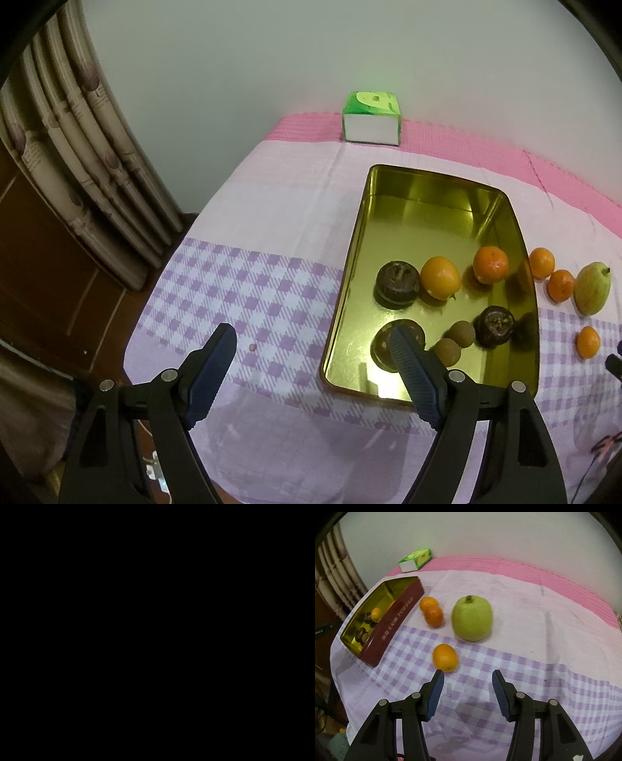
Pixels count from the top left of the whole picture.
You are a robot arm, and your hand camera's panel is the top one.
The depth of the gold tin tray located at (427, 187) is 24.6 centimeters.
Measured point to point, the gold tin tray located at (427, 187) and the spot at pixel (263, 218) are 20.1 centimeters apart.
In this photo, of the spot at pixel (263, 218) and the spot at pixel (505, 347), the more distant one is the spot at pixel (263, 218).
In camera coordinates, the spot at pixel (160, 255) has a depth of 91.7 centimeters.
